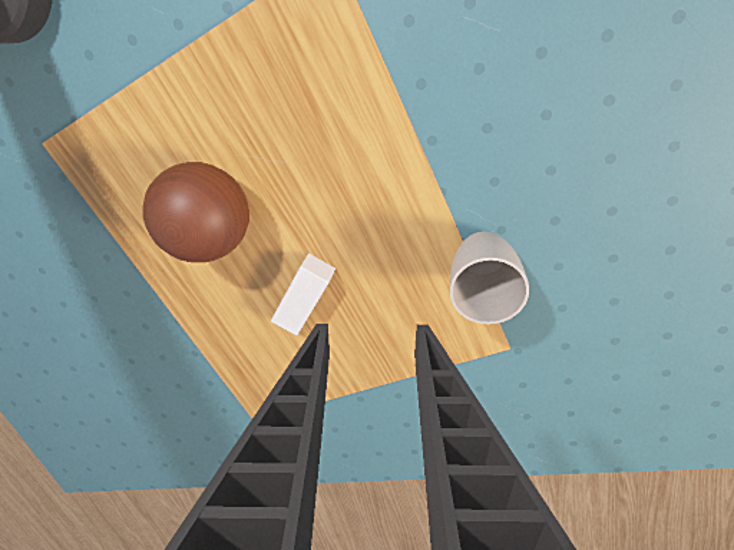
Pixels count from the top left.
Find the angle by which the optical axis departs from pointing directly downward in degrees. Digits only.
30
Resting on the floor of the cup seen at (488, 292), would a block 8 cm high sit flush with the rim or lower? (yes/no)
no
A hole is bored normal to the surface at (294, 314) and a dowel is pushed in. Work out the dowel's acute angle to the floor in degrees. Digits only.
90
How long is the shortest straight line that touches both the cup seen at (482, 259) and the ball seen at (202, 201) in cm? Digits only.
14
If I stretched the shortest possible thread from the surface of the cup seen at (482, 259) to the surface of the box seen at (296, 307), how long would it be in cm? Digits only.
9
